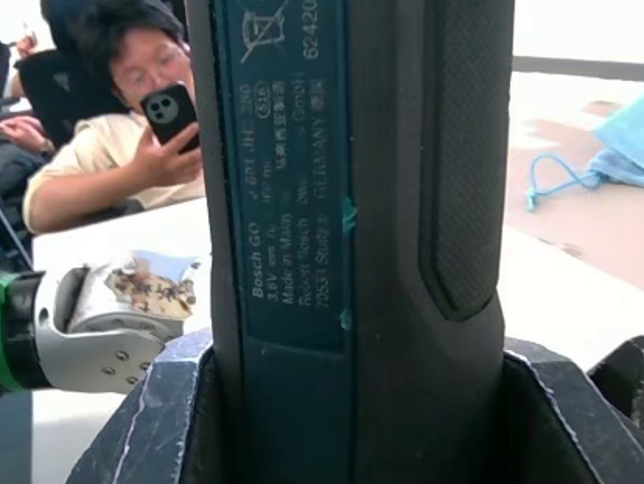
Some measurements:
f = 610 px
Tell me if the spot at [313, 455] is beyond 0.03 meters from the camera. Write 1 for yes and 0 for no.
1
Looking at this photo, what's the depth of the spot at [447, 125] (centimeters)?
~6.2 centimeters
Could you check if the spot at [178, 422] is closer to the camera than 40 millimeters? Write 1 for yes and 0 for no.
0
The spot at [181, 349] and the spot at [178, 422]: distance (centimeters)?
~1.9 centimeters
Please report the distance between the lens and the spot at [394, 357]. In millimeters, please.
~65 millimeters
